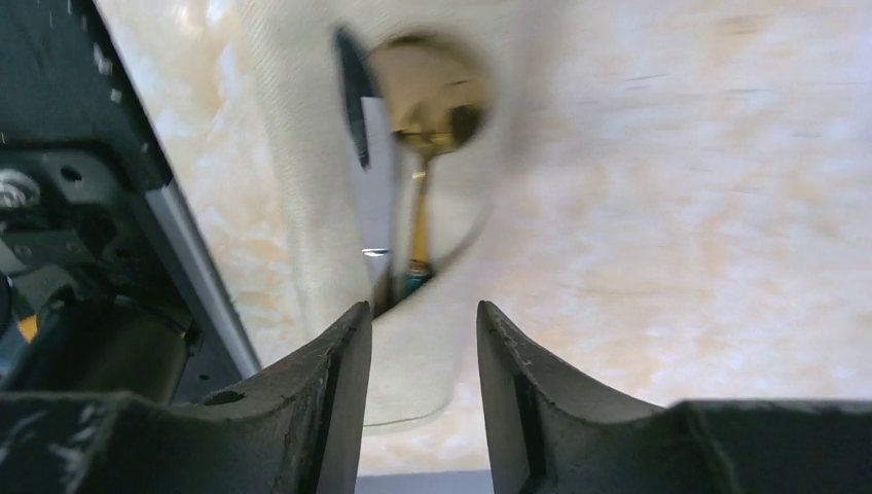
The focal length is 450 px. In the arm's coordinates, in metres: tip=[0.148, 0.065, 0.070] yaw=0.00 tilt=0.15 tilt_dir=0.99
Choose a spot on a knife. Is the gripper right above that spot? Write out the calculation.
Knife: pixel (367, 120)
Going straight down, the gripper lands at: (418, 235)
Error right in the picture ~ -0.015 m
Error up in the picture ~ 0.050 m
Picture right, in the arm's axes = (cos(yaw), sin(yaw)) = (cos(0.00), sin(0.00)) = (1.000, 0.000)
Picture up, in the arm's axes = (-sin(yaw), cos(yaw)) = (0.000, 1.000)
Move = error right * picture right + error up * picture up = -0.015 * (1.000, 0.000) + 0.050 * (0.000, 1.000) = (-0.015, 0.050) m
New position = tip + move = (0.148, 0.065) + (-0.015, 0.050) = (0.133, 0.115) m
Distance to move = sqrt((-0.015)**2 + 0.050**2) = 0.052 m
Lined up (within 0.02 m)? 0.052 >= 0.02, so no
